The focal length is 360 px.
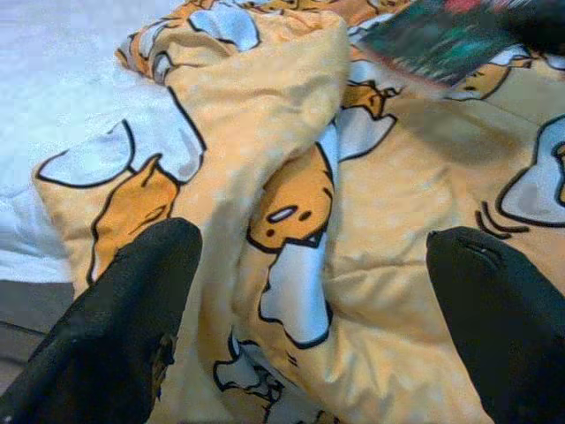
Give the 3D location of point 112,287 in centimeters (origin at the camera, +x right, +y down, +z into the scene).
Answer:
(-3.2, 1.4, 6.7)

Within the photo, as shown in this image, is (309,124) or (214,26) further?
(214,26)

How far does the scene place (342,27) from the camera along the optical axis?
0.47 metres

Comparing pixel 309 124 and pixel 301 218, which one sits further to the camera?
pixel 309 124

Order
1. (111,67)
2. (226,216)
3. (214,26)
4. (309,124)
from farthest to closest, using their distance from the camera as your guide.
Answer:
(111,67), (214,26), (309,124), (226,216)

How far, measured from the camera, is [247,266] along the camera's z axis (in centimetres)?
34.1

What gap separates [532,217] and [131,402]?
1.186 ft

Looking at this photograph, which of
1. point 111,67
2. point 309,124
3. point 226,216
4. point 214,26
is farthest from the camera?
point 111,67

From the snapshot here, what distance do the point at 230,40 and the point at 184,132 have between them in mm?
188

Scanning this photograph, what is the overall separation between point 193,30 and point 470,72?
1.197ft

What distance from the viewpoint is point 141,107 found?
1.435 ft

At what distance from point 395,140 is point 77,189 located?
0.35 meters

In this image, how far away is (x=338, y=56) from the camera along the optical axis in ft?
1.46

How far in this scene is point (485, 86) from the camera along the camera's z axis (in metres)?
0.48

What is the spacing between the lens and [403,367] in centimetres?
32.2

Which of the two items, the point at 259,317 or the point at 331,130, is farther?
the point at 331,130

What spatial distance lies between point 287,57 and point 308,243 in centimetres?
25.1

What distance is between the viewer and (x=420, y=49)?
13.75 inches

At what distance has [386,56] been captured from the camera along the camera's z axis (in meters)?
0.36

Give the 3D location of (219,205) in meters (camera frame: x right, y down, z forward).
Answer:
(-0.055, -0.007, 0.306)

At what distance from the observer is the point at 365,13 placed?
28.88 inches

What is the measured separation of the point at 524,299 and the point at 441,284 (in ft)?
0.09

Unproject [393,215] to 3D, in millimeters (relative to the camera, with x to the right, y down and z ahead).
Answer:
(100, 2, 333)
